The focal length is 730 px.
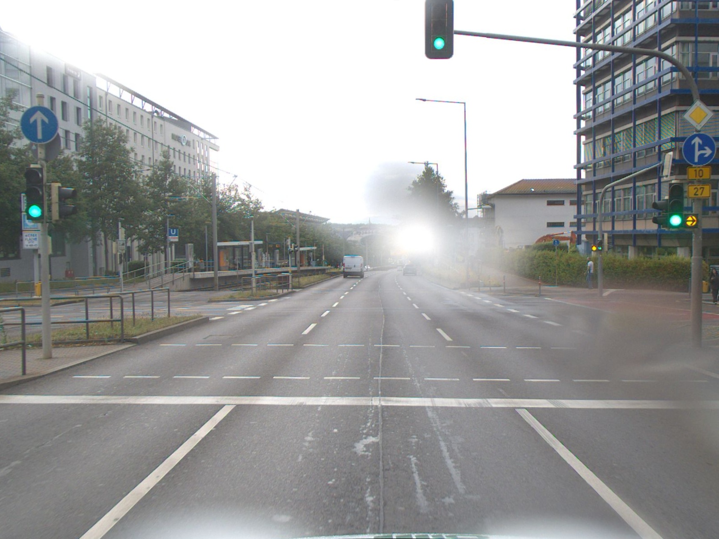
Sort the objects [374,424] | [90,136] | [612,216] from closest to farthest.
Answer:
[374,424] < [612,216] < [90,136]

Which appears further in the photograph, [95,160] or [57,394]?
[95,160]

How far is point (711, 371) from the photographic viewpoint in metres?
10.5

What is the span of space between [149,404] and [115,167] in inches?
2776

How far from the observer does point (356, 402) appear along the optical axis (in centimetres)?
823

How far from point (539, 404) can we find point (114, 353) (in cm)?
789

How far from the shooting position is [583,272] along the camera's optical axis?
1716 inches

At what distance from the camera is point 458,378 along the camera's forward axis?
10.1m

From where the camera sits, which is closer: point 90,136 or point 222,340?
point 222,340

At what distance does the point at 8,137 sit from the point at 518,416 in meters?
56.9

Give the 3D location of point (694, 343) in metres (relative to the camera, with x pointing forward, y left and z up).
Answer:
(13.69, -6.45, -1.36)

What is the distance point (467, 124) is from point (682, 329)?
3125 centimetres

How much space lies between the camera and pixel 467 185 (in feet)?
151

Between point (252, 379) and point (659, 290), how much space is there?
31.2m

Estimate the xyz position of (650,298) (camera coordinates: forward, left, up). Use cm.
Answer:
(3446, -1407, -131)

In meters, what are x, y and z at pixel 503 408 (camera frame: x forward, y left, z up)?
(7.93, -1.58, -1.46)

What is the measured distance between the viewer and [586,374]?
1040 cm

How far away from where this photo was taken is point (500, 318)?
2148 centimetres

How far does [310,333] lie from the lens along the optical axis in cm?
1659

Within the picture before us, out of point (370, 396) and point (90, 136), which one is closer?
point (370, 396)

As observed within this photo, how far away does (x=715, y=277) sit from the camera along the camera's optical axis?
105 feet

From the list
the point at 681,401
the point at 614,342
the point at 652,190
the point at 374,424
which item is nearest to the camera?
the point at 374,424

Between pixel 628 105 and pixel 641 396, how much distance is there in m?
44.4
